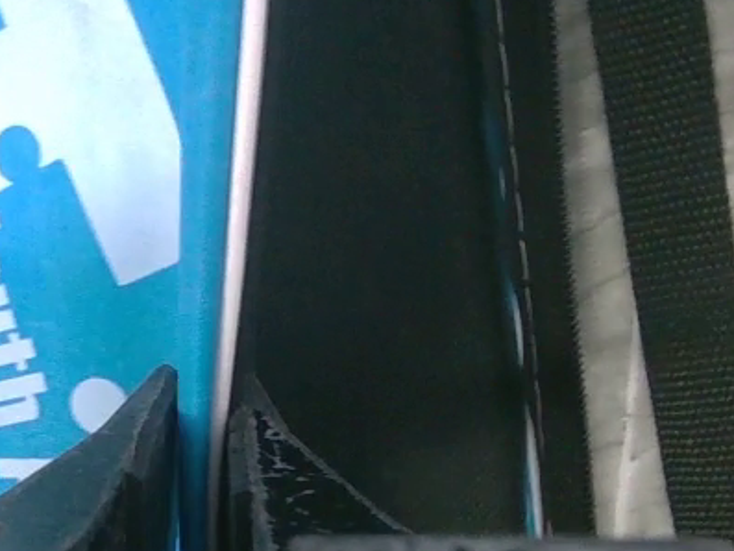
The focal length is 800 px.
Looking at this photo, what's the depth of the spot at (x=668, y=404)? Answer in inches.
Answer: Around 6.9 inches.
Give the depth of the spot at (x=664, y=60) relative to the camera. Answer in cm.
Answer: Somewhere near 15.8 centimetres.
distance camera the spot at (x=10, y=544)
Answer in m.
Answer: Its depth is about 0.065 metres.
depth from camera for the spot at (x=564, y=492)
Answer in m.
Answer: About 0.178 metres from the camera.
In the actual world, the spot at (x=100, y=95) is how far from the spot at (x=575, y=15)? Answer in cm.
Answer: approx 9.5 centimetres
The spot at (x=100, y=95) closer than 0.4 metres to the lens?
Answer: Yes.
